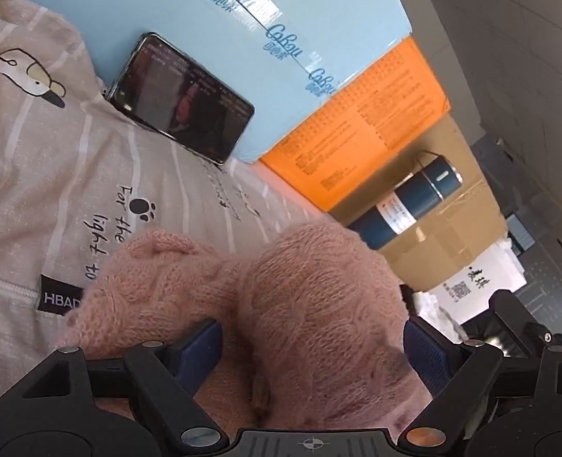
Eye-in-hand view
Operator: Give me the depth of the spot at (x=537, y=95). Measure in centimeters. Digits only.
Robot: 328.0
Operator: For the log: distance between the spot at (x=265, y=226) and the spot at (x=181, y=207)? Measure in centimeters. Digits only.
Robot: 11.8
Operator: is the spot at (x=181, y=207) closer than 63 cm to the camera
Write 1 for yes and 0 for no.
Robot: 1
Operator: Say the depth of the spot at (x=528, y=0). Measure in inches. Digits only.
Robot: 87.0
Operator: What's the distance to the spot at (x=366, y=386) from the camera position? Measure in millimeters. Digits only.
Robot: 124
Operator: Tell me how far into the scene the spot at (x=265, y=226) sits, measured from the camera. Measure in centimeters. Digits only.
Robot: 37.2
